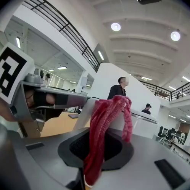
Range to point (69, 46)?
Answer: About 2.28 meters.
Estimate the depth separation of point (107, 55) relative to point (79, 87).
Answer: About 1.48 meters.
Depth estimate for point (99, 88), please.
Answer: About 3.99 meters.
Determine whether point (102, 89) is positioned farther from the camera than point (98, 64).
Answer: Nope.
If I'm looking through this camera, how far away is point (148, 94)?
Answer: About 2.65 meters.
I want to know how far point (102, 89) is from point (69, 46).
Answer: About 3.09 meters.
